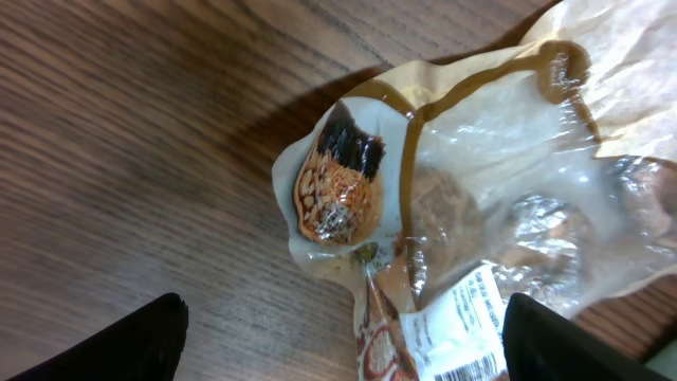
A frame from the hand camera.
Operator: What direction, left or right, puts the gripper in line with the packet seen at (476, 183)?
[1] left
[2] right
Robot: 2
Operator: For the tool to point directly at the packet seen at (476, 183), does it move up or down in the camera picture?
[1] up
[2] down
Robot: 1
